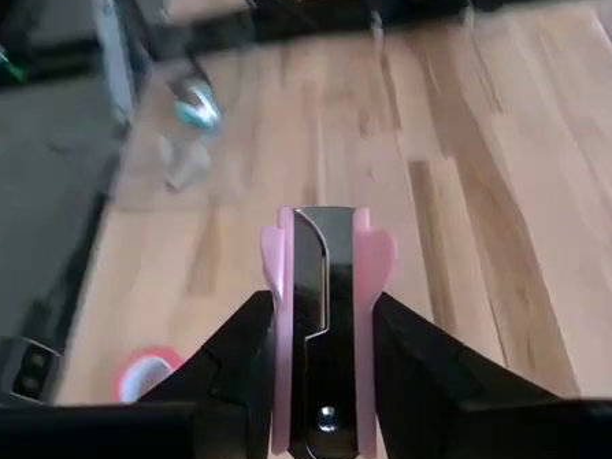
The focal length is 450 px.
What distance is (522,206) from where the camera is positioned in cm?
39.7

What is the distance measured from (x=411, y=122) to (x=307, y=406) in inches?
16.57

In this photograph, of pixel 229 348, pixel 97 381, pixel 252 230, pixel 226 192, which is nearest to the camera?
pixel 229 348

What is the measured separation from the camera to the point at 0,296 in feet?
4.77

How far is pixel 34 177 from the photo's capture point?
176.2 cm

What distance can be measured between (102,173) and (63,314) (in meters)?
0.17

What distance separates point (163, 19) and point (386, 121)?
36.3 centimetres

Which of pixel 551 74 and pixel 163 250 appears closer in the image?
pixel 163 250

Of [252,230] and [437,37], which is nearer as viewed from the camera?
[252,230]

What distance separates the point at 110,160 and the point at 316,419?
1.599ft

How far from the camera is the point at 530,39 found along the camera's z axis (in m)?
0.51

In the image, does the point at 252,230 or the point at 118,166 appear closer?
the point at 252,230

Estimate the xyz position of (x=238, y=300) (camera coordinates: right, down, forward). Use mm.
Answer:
(-59, 62, 386)

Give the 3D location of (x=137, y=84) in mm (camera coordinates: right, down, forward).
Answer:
(-222, -190, 567)

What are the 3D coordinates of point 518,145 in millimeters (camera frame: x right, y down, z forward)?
(201, -80, 433)

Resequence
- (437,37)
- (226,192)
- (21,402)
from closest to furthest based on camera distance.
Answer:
1. (21,402)
2. (226,192)
3. (437,37)

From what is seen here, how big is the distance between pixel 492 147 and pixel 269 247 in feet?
1.29

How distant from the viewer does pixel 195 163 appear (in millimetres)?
484

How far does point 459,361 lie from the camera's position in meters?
0.07

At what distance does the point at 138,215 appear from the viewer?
17.96 inches

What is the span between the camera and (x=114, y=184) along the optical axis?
483 mm

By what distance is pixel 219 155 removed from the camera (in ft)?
1.60

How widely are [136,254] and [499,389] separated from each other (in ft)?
1.36
